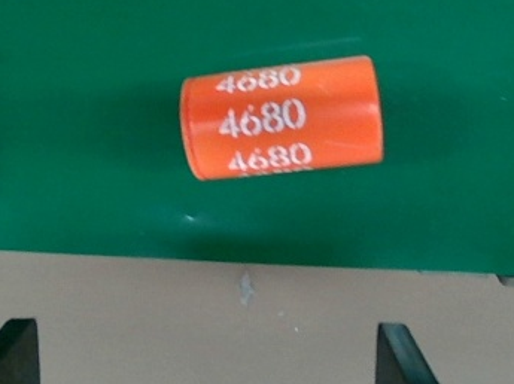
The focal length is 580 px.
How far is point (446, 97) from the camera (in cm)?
26.3
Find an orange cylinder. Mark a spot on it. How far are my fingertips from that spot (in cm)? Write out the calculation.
Where the fingertips would meet: at (213, 337), depth ≈ 16.4 cm
Orange cylinder: at (298, 116), depth ≈ 21.8 cm
Ahead = object depth − fingertip depth = 21.8 − 16.4 = 5.4 cm
Right of the fingertips ≈ 2.9 cm
Down from the fingertips ≈ -6.4 cm
Straight-line distance = √(ahead² + right² + down²) = √(5.4² + 2.9² + (-6.4)²) = 8.9 cm
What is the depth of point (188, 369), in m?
0.386
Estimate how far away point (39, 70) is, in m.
0.277
